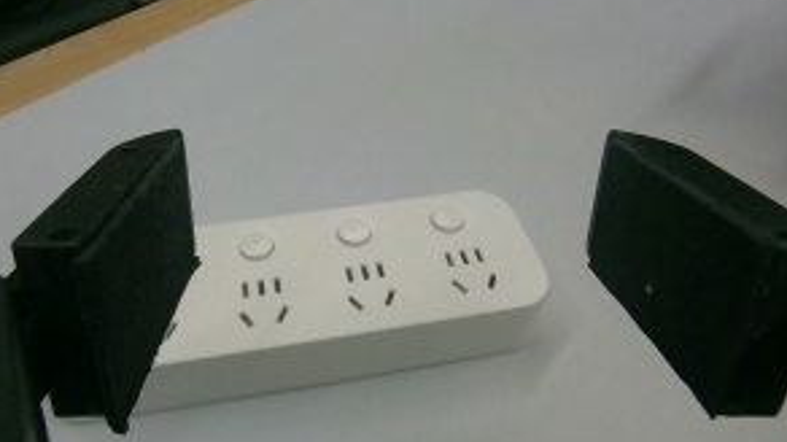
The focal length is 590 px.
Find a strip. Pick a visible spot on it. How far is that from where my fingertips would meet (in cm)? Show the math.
Where the fingertips would meet: pixel (402, 204), depth ≈ 11.2 cm
Strip: pixel (346, 292), depth ≈ 23.4 cm
Ahead = object depth − fingertip depth = 23.4 − 11.2 = 12.2 cm
Right of the fingertips ≈ -1.2 cm
Down from the fingertips ≈ 3.7 cm
Total distance = √(ahead² + right² + down²) = √(12.2² + (-1.2)² + 3.7²) = 12.8 cm
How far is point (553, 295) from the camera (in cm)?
27.0
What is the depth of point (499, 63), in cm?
42.4
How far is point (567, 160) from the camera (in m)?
0.341
